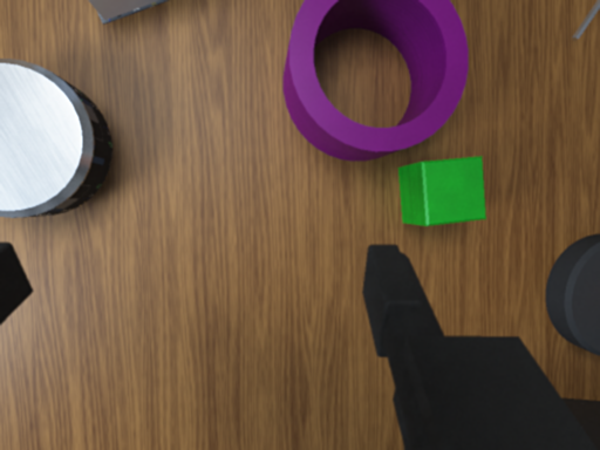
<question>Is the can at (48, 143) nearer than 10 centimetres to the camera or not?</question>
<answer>no</answer>
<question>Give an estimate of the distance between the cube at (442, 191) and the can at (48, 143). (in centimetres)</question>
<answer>roughly 22.3 centimetres</answer>
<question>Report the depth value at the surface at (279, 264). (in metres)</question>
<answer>roughly 0.247 metres</answer>
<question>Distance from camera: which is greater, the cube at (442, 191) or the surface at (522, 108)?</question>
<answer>the surface at (522, 108)</answer>
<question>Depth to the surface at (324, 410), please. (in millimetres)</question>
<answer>roughly 257 millimetres</answer>
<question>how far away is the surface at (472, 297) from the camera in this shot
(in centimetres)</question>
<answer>roughly 26.5 centimetres</answer>
